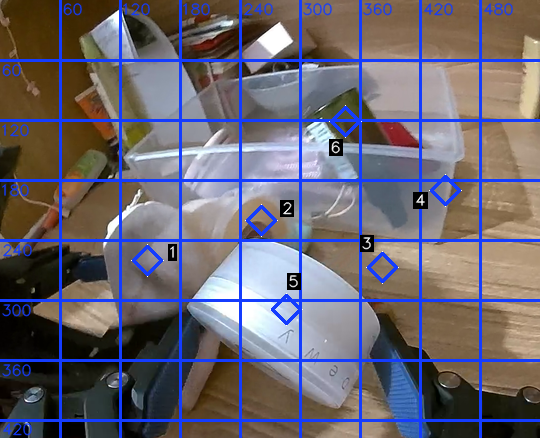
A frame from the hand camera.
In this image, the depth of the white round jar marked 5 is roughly 8.2 cm.
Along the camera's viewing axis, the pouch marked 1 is 14.2 cm out.
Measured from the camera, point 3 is 18.8 cm away.
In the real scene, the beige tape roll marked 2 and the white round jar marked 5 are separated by 9.4 cm, point to point.
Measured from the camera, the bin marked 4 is 15.4 cm away.
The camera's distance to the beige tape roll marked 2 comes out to 17.2 cm.
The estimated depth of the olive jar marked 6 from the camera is 17.1 cm.
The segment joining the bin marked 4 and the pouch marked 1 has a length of 16.4 cm.
